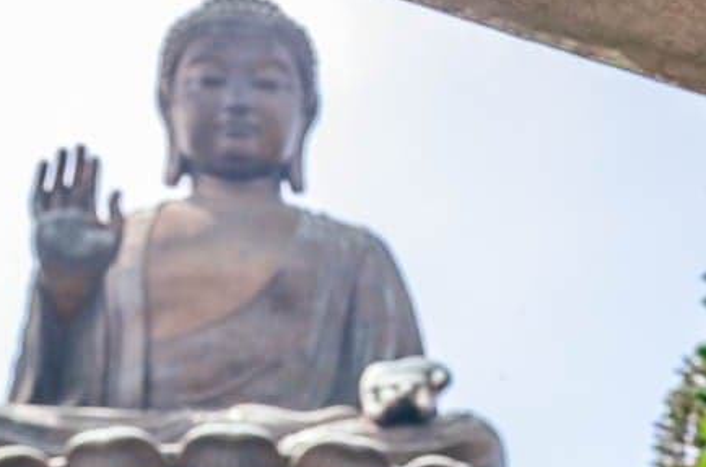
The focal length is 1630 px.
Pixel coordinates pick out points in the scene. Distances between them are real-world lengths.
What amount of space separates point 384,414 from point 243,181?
4730 mm

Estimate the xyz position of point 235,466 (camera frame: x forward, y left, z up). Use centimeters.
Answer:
(1925, 138, -274)

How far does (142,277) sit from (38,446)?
2.89 m

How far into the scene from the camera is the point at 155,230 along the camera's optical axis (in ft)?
74.4

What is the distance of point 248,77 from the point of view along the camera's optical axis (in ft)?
75.9

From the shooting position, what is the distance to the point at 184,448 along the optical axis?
19.5 metres

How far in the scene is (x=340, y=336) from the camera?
2222 cm

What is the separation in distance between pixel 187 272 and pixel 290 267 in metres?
1.36

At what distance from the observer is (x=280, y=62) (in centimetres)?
2323

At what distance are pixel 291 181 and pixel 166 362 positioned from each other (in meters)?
3.28

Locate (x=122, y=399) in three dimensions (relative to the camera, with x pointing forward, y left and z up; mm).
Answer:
(21671, 3000, -2182)

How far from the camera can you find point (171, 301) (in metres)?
22.1

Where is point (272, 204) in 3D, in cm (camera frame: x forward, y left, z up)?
(2311, 111, 40)

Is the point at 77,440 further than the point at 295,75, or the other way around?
the point at 295,75

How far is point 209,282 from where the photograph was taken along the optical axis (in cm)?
2224

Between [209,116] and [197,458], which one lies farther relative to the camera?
[209,116]

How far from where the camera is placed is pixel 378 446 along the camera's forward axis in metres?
19.5

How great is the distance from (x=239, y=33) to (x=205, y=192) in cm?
227

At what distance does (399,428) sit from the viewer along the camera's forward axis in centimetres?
2003

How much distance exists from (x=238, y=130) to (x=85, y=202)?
2924 millimetres
